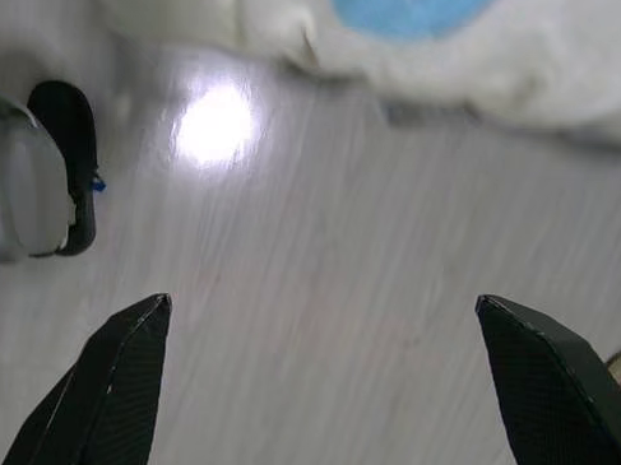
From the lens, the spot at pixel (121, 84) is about 56cm away.
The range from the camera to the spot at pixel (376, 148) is 63cm.
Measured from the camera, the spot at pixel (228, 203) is 62cm away.
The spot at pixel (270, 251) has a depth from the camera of 64cm.
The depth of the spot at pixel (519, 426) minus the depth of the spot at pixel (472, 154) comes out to -55cm.
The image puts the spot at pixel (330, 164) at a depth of 63cm.
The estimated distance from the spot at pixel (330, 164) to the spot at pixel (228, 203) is 13cm.
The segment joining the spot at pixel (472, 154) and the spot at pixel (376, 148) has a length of 12cm.
